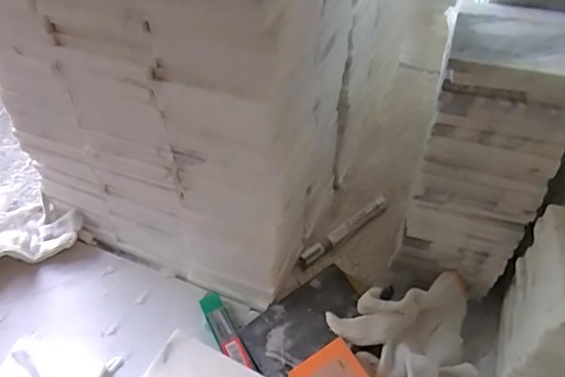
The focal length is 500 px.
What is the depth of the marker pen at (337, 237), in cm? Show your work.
Edges: (299, 264), (386, 200)
Physical span across the line of sight ≈ 13.4 cm
Apparent span = sqrt((386 - 299)^2 + (264 - 200)^2) = 108 px
Distance = focal length * physical span / apparent span = 500 * 13.4 / 108 = 62.0 cm
